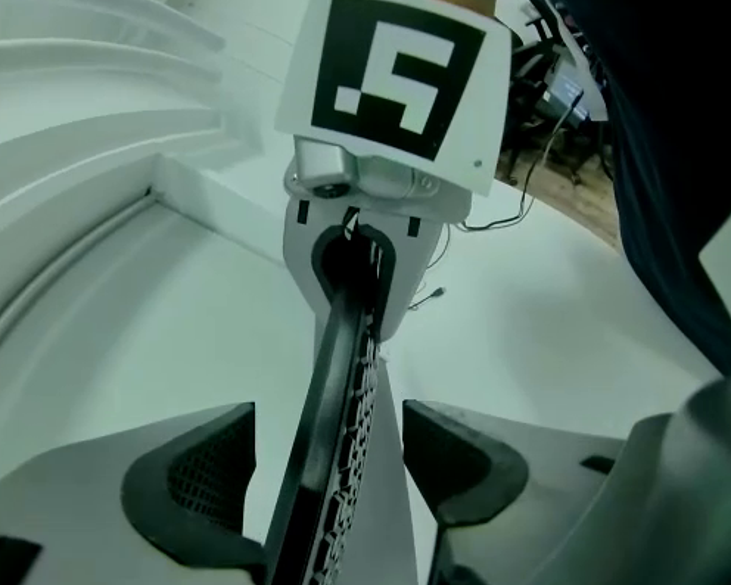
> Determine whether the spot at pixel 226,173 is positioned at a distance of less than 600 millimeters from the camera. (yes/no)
No.
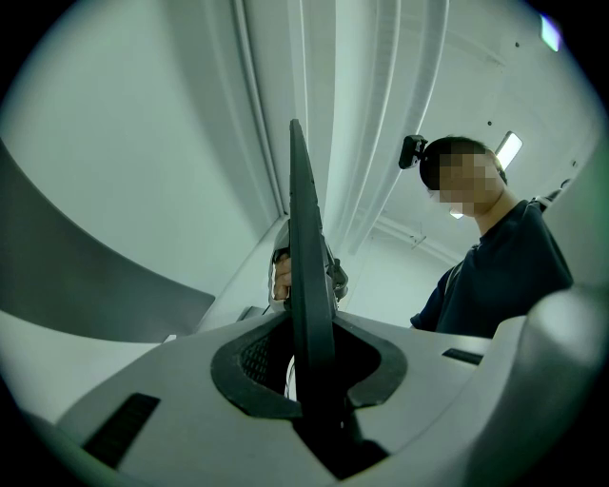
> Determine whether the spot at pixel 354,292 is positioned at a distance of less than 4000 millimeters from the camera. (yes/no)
Yes.
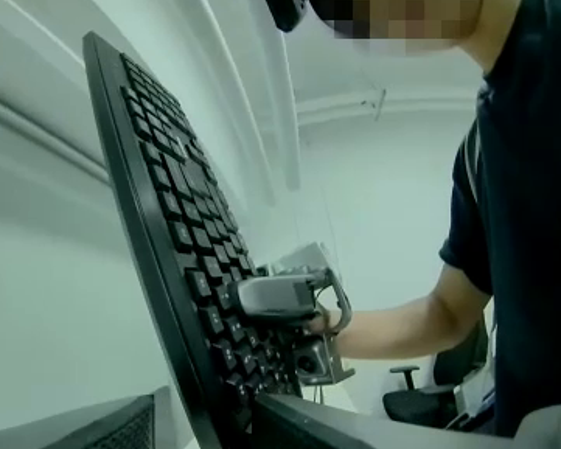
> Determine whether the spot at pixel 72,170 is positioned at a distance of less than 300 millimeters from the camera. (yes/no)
No.
